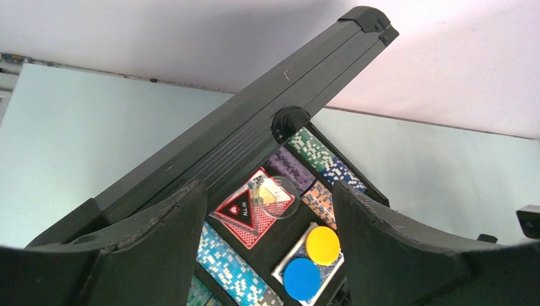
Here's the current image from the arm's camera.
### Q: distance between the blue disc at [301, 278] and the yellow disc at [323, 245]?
5.2 cm

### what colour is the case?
Black

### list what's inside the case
Rows of patterned chips, red-backed cards, a clear disc, a yellow disc, a blue disc

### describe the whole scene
An open black case sits on a pale surface near a light wall, seen from above between two dark gripper fingers. Inside are rows of multicoloured chips, red patterned cards with a clear round piece on top, and a yellow and a blue disc. The case is set diagonally in the view.

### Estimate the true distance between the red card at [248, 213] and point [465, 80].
42.7 cm

